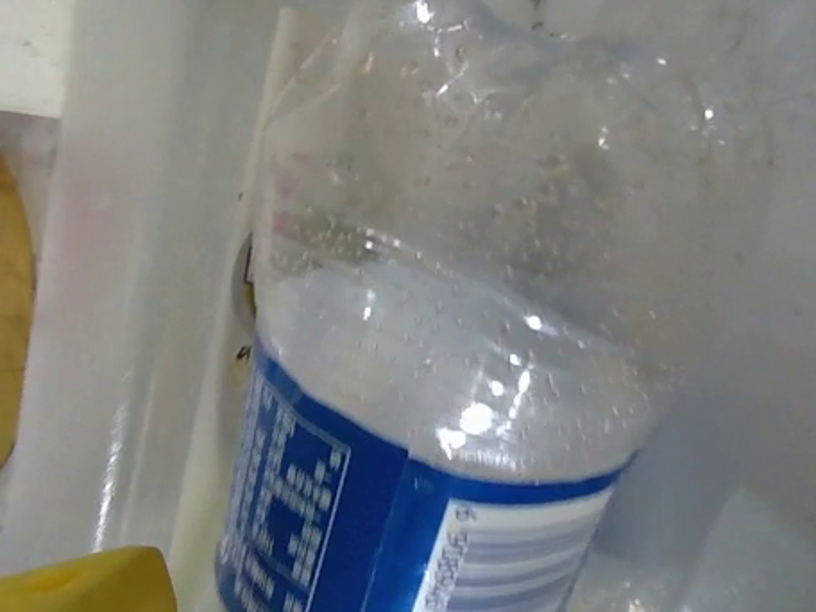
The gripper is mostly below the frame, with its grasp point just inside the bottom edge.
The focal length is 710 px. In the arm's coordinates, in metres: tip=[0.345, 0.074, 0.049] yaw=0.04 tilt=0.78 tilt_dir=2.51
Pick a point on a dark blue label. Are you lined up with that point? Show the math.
Dark blue label: at (365, 541)
Going straight down, the gripper lands at: (519, 589)
Error right in the image: about -0.005 m
Error up in the image: about 0.011 m
Image right, in the arm's axes = (cos(yaw), sin(yaw)) = (cos(0.04), sin(0.04)) = (0.999, 0.040)
Image up, in the arm's axes = (-sin(yaw), cos(yaw)) = (-0.040, 0.999)
Move = error right * image right + error up * image up = -0.005 * (0.999, 0.040) + 0.011 * (-0.040, 0.999) = (-0.005, 0.011) m
Target = tip + move = (0.345, 0.074) + (-0.005, 0.011) = (0.340, 0.085) m
Length of the move = sqrt((-0.005)^2 + 0.011^2) = 0.012 m
Lined up (within 0.02 m)? 0.012 < 0.02, so yes
